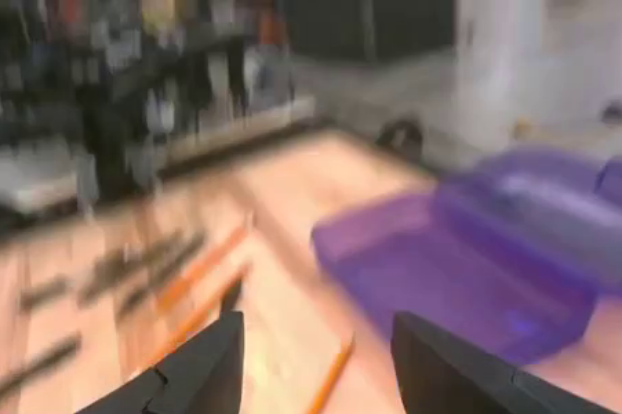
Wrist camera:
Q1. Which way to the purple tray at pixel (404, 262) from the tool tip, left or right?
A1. Compared with the jaws, the purple tray at pixel (404, 262) is off to the right.

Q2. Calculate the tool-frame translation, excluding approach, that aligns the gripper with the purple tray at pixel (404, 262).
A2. The sideways and vertical offset from the gripper's axis to the purple tray at pixel (404, 262) is 4.3 in right and 4.1 in down.

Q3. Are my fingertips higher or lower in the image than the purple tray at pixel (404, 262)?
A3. The fingertips are lower in the image.

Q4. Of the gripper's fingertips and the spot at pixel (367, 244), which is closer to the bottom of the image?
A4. The gripper's fingertips are closer to the bottom edge than the spot at pixel (367, 244).

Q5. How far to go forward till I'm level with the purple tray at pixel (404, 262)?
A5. Projected onto the approach axis, the distance from the fingertips to the purple tray at pixel (404, 262) comes to 11.9 in.

